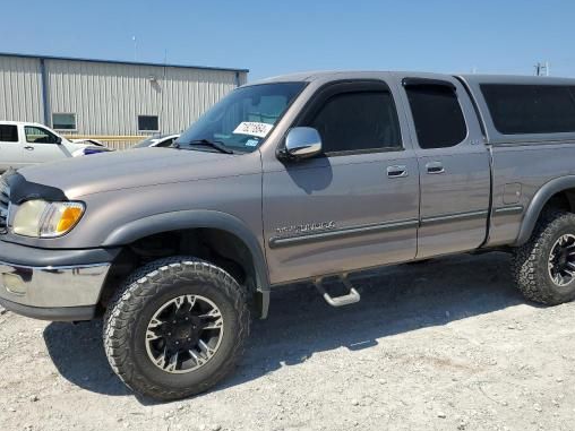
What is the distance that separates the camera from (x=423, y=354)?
13.4ft

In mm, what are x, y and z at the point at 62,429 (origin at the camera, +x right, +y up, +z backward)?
(-1217, -1160, -3189)

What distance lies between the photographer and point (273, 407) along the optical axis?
11.1 feet

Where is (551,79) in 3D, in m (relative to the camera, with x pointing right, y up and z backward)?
(2.42, 1.24, -5.31)

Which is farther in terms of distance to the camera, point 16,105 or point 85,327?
point 16,105

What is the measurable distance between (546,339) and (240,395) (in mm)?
2383

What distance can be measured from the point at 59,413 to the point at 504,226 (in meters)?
3.54

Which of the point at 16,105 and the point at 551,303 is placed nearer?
the point at 551,303

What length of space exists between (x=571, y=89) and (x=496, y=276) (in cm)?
196

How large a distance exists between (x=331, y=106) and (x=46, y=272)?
2.09 m

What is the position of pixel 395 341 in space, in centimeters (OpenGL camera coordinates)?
(81, -94, -433)

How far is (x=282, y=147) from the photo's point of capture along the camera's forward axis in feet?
12.3

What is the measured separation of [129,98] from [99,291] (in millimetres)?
25010

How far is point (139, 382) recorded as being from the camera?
3.37 meters

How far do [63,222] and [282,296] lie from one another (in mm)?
2513

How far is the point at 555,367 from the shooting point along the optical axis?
3864mm

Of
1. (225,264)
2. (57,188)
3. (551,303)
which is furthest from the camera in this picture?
(551,303)

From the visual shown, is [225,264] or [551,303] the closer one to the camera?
[225,264]

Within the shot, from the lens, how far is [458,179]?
4409 millimetres

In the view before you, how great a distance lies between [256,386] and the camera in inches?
144

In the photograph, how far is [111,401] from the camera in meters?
3.51

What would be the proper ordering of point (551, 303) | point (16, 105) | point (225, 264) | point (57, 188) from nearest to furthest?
point (57, 188)
point (225, 264)
point (551, 303)
point (16, 105)

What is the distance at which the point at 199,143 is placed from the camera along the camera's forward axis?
4.26 metres
